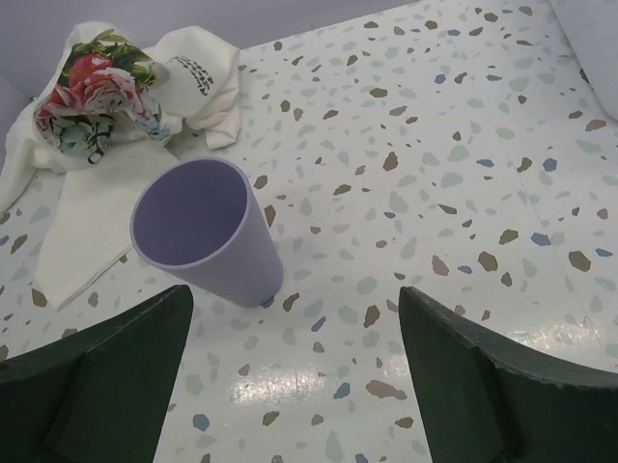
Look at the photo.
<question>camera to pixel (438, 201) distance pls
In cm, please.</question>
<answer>approx. 35.8 centimetres</answer>
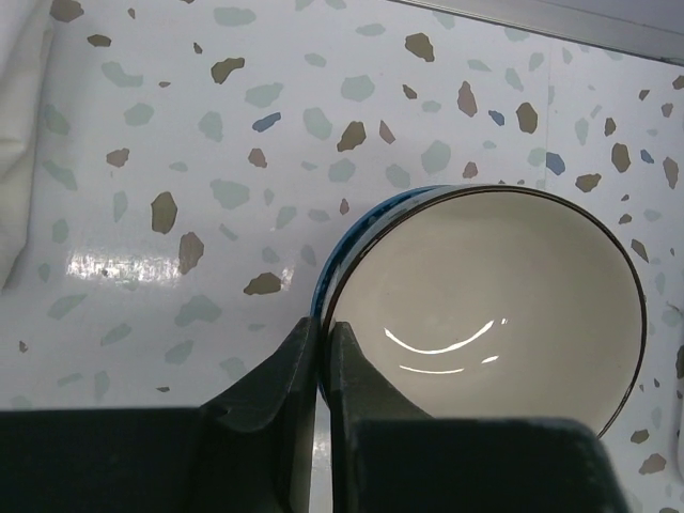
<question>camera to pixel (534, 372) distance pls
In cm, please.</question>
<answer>approx. 17.0 centimetres</answer>
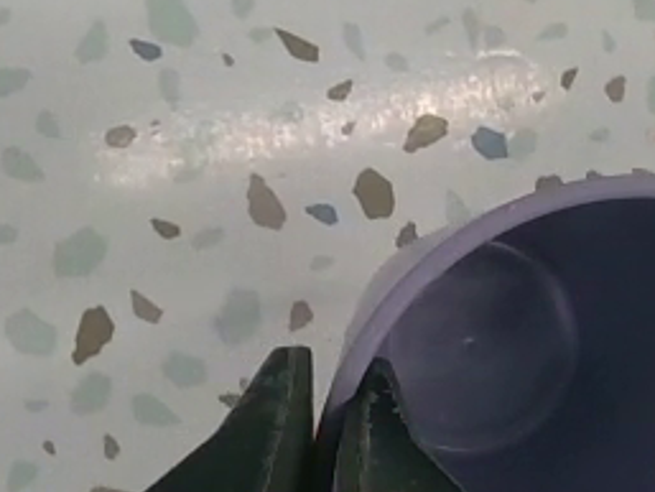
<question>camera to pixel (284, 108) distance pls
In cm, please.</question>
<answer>approx. 35.9 centimetres</answer>
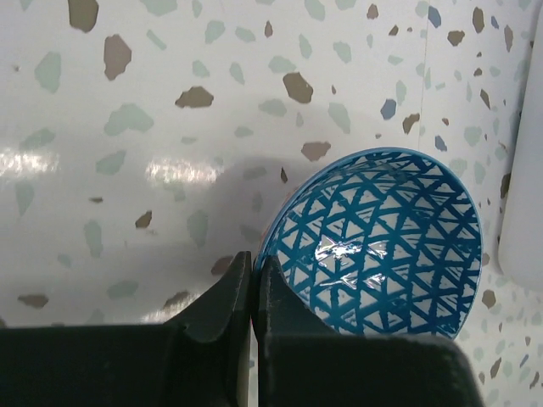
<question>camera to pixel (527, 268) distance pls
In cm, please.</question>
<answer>approx. 25.9 centimetres</answer>
